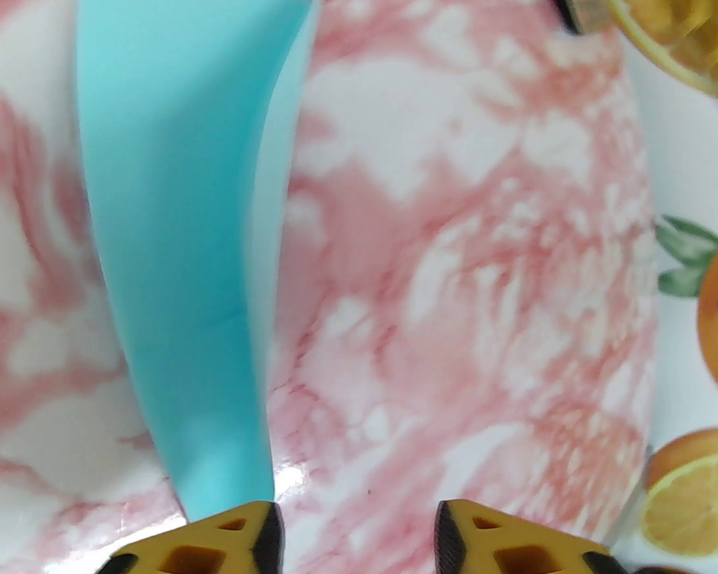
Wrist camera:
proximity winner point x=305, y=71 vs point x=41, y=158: Point x=41, y=158
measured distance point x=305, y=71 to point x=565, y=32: 259 mm
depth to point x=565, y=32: 269 mm
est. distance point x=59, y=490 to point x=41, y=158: 84 mm
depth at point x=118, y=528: 94 mm
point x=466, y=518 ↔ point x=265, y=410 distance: 69 mm
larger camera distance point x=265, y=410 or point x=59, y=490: Point x=265, y=410
